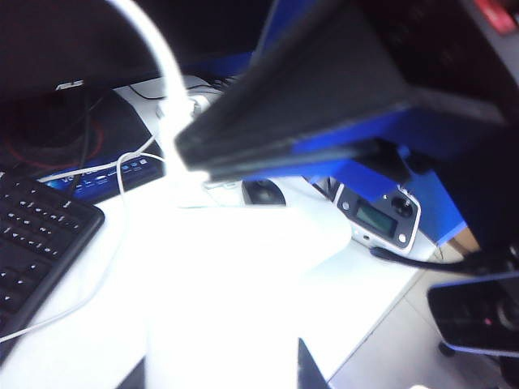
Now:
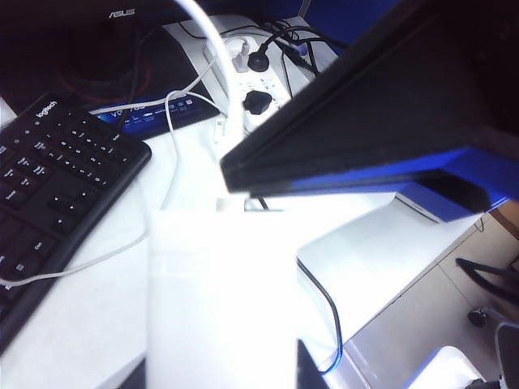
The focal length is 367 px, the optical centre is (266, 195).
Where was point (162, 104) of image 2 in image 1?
[115, 167]
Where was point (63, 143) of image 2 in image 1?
[11, 215]
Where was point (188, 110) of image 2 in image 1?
[142, 170]
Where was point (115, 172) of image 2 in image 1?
[66, 240]
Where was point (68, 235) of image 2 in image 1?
[16, 312]
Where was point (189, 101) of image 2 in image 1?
[143, 161]
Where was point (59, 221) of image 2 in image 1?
[6, 298]
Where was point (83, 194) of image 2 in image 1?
[32, 266]
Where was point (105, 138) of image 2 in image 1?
[55, 205]
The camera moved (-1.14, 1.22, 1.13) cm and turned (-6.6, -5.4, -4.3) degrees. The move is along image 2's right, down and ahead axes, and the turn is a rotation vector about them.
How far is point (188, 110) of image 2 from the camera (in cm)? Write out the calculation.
Same point in image 1: (142, 170)
Lens distortion: small
With the camera's turn undone = (142, 170) rotated by (6.6, 5.4, 4.3) degrees = (182, 120)
Disparity in y = 120 − 110 = 10 px
Pixels from centre = 120 − 195 = -75 px
Depth = (focal length × move down − pixels from centre × move ahead) ÷ disparity = (367 × 1.22 − (-75) × 1.13) ÷ 10 = (447.74 − (-84.75)) ÷ 10 = 532.49 ÷ 10 = 53.2 cm
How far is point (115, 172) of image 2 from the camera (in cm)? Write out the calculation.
Same point in image 1: (66, 240)
Lens distortion: small
With the camera's turn undone = (66, 240) rotated by (6.6, 5.4, 4.3) degrees = (109, 183)
Disparity in y = 183 − 172 = 11 px
Pixels from centre = 183 − 195 = -12 px
Depth = (focal length × move down − pixels from centre × move ahead) ÷ disparity = (367 × 1.22 − (-12) × 1.13) ÷ 11 = (447.74 − (-13.56)) ÷ 11 = 461.3 ÷ 11 = 41.9 cm
